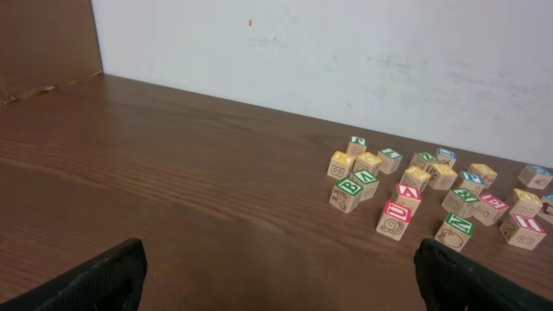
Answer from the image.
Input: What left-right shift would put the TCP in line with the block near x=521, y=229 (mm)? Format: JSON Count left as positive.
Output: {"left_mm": -303}
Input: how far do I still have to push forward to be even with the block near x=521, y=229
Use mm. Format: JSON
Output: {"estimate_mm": 201}
